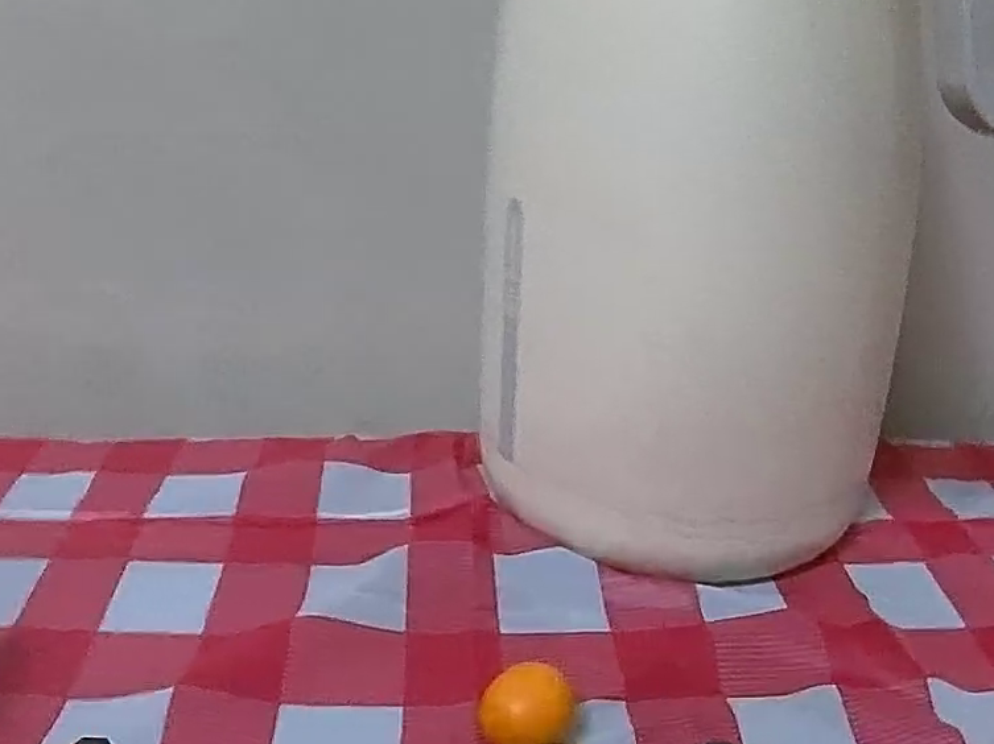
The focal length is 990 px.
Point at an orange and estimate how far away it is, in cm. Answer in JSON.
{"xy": [528, 710], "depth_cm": 21.5}
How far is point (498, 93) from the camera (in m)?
0.258
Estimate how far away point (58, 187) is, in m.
0.369
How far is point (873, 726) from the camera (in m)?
0.224
